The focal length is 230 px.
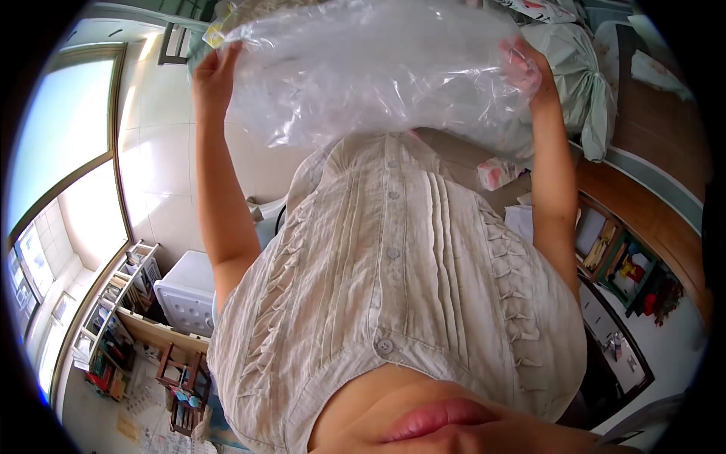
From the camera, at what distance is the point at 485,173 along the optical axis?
1.33 metres

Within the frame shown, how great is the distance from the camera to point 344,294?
20.2 centimetres

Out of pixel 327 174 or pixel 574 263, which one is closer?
pixel 574 263

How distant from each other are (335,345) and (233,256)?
0.21 m

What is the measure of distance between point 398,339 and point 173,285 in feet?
5.10

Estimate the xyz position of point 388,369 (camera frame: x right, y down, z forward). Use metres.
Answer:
(0.017, 0.099, 0.152)

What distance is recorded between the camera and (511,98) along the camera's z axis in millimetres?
225

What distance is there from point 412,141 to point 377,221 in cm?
24.1

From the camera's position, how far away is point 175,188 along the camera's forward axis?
75.49 inches

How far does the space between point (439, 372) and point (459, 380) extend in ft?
0.06

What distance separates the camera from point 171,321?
116.8 cm

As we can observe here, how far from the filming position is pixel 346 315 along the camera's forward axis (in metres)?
0.19

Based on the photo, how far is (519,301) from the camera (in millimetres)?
184

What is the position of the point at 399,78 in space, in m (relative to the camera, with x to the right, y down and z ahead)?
(0.052, -0.236, 0.290)

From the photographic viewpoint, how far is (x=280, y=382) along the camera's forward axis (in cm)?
15.8

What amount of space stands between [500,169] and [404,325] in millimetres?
1525

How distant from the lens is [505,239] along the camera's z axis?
0.22 metres

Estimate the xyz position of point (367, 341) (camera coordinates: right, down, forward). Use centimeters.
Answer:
(0.1, 8.1, 16.6)

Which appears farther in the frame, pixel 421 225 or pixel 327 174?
pixel 327 174

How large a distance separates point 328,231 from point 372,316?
0.11m
